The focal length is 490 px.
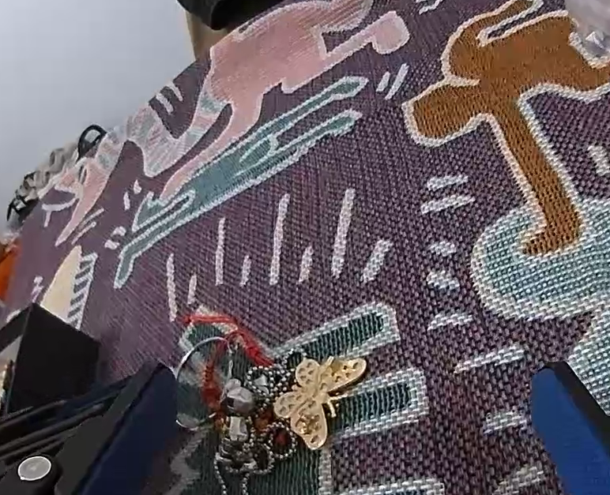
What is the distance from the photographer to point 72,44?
1.576 m

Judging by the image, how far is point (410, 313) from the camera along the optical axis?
0.191 meters

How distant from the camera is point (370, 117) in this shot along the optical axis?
27.2 cm

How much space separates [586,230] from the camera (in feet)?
0.530

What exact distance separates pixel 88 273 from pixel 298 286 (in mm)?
249

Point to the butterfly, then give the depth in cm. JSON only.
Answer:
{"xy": [319, 396], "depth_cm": 18.6}

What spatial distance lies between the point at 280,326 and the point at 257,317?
0.057ft

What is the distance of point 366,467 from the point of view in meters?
0.163

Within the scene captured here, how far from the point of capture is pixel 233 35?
1.333ft

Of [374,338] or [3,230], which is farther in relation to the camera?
[3,230]

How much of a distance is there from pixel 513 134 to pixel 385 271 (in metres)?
0.088

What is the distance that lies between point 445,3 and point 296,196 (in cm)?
18.2

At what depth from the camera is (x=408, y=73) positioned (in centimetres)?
28.2

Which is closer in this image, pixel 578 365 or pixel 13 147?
pixel 578 365

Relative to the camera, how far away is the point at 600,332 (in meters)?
0.138

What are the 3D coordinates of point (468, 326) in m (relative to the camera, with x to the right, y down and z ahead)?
(0.060, 0.030, 0.172)

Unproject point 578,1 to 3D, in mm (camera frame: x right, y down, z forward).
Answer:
(127, -117, 182)

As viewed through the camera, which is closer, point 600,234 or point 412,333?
point 600,234
